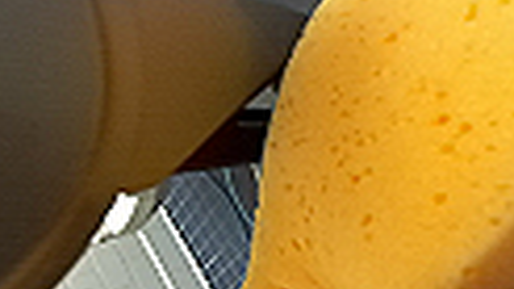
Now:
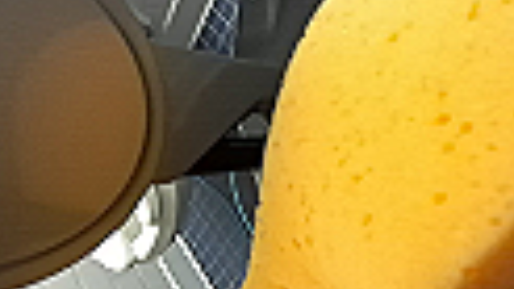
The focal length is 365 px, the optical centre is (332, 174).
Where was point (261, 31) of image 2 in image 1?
out of view
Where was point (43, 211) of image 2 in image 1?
out of view
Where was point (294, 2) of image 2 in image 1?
out of view
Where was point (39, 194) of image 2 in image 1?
out of view
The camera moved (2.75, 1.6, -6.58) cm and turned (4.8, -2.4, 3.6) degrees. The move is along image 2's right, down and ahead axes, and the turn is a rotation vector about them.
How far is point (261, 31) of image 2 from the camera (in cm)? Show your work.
Match in image 1: out of view, so can't triangulate
Depth ≈ 64.7 cm
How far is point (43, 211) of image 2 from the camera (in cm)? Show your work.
Match in image 1: out of view, so can't triangulate
Depth ≈ 12.9 cm
